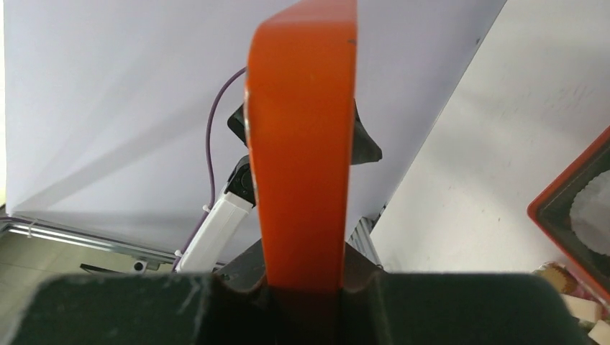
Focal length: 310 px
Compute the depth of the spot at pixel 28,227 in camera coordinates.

About 84 cm

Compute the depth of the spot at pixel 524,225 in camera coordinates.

About 43 cm

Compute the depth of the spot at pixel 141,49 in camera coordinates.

About 65 cm

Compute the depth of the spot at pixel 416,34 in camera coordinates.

About 68 cm

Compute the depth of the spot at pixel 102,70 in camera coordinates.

About 66 cm

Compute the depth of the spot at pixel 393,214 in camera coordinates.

About 76 cm

